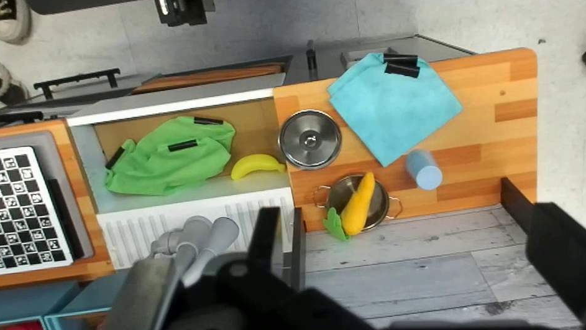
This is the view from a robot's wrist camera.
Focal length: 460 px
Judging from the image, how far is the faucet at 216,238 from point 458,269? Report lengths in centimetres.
32.3

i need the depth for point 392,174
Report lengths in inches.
28.0

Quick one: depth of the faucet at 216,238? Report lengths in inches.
24.2

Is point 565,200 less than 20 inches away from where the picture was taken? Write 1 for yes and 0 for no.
0

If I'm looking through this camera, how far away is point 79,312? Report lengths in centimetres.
65.6

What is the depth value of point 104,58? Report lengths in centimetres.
125.4

